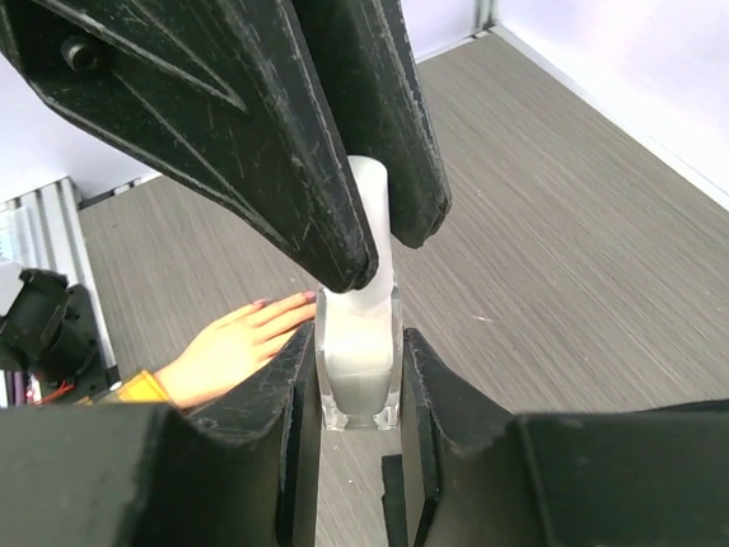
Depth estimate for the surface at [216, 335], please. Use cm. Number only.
52.5
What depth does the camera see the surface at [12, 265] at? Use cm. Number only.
43.9
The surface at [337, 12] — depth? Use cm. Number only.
8.9
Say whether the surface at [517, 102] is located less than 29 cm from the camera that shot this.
Nope
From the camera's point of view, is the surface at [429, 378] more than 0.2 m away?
Nope
